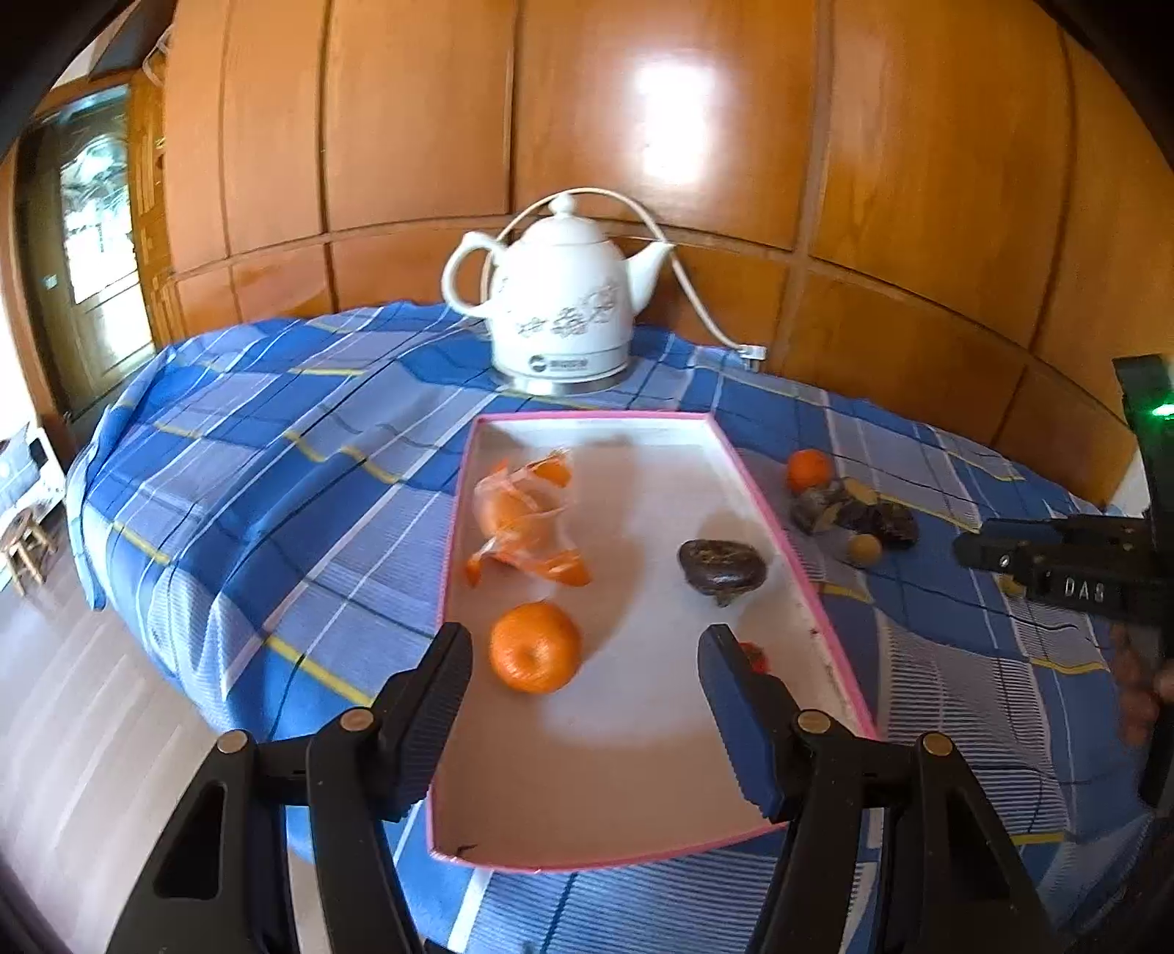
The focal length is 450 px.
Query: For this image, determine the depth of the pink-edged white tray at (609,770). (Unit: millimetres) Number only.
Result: 172
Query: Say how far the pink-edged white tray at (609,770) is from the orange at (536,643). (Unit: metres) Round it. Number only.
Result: 0.07
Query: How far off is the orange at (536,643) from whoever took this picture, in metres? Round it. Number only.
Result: 0.18
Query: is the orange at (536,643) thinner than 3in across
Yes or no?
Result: Yes
